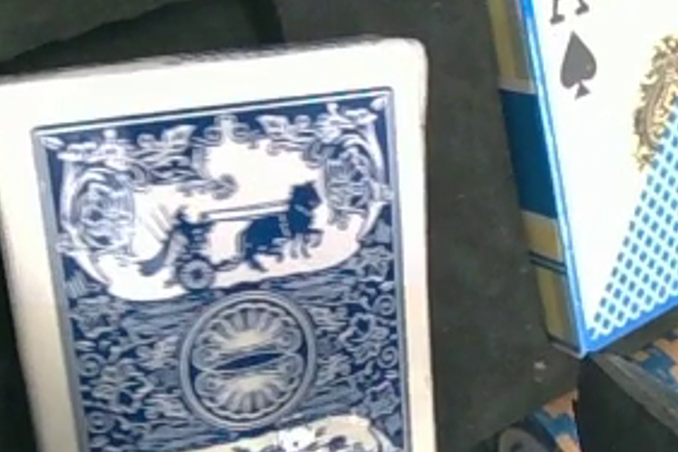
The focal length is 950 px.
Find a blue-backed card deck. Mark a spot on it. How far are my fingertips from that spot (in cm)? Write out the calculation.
Where the fingertips would meet: pixel (297, 380), depth ≈ 14.9 cm
Blue-backed card deck: pixel (212, 212), depth ≈ 13.9 cm
Forward = object depth - fingertip depth = 13.9 - 14.9 = -1.0 cm
Right of the fingertips ≈ -1.2 cm
Down from the fingertips ≈ -2.6 cm
Straight-line distance = sqrt(forward^2 + right^2 + down^2) = sqrt((-1.0)^2 + (-1.2)^2 + (-2.6)^2) = 3.0 cm
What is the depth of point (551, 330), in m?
0.20
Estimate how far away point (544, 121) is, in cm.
17.4
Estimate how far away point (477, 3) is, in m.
0.17
